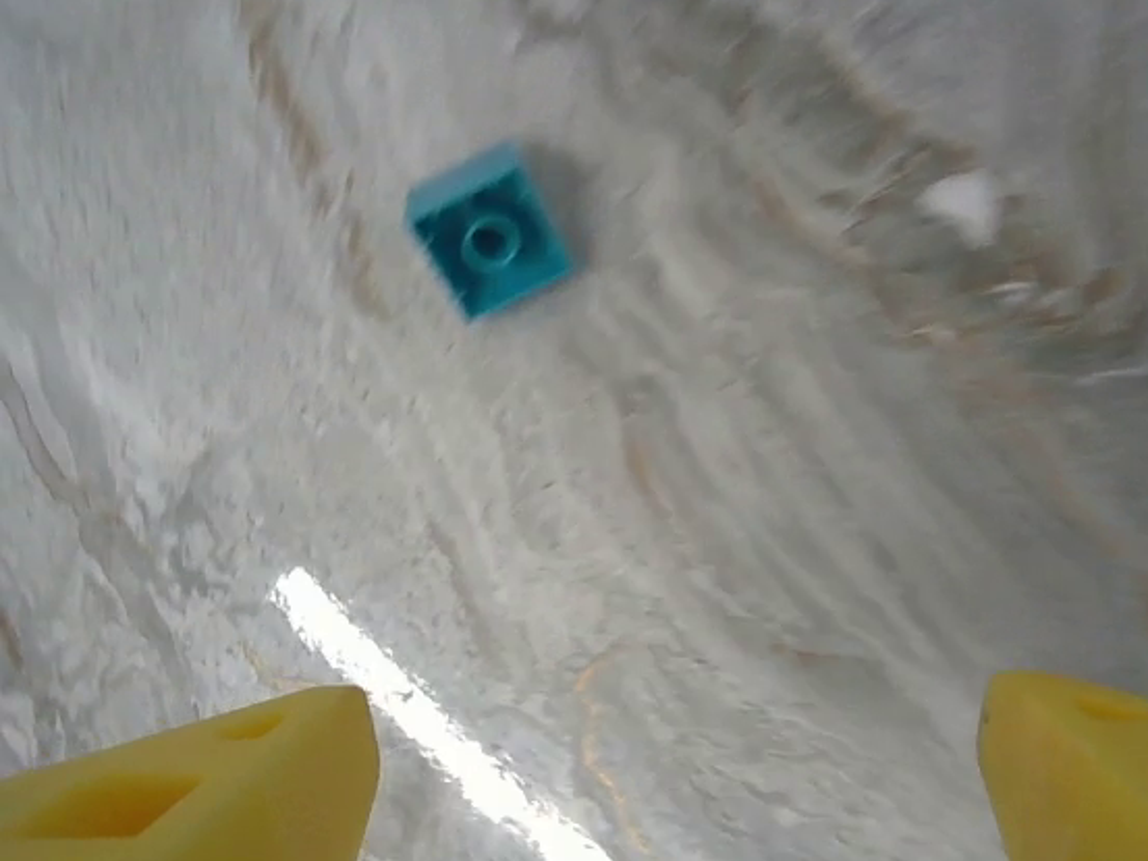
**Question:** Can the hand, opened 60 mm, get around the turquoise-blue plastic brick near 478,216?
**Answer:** Yes.

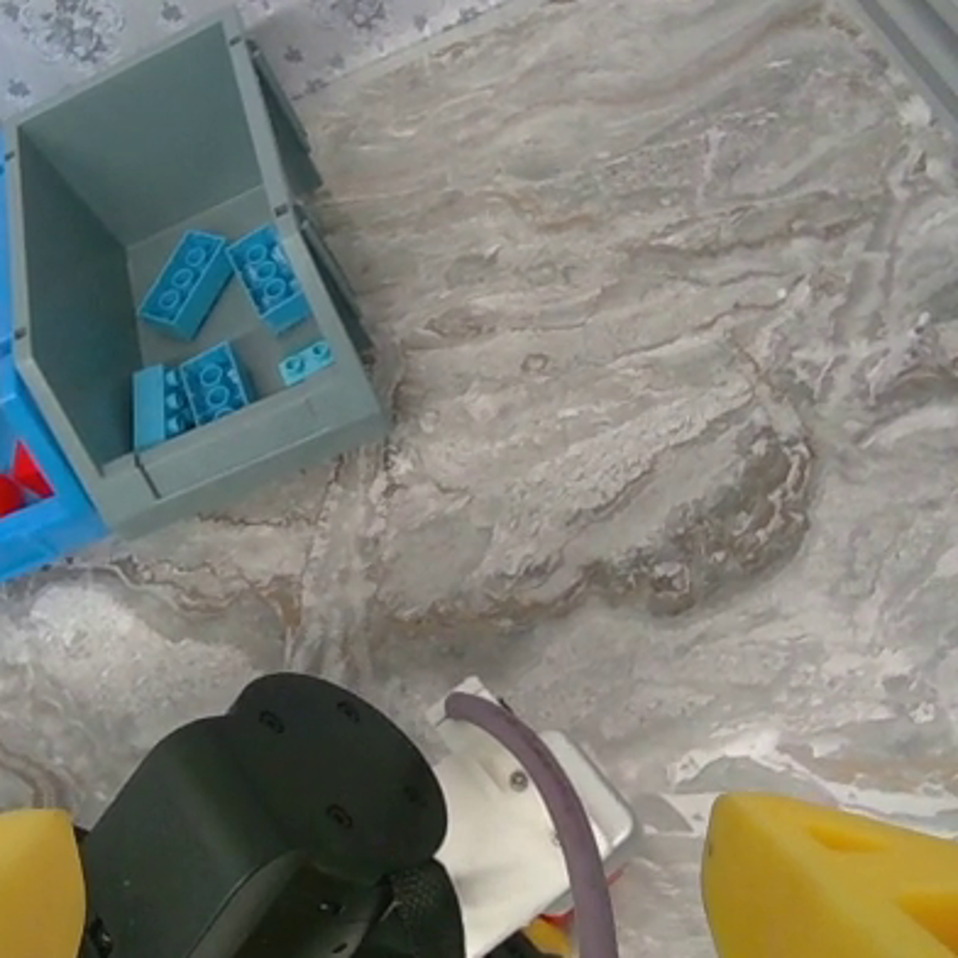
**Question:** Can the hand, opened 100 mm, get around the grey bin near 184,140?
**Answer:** No.

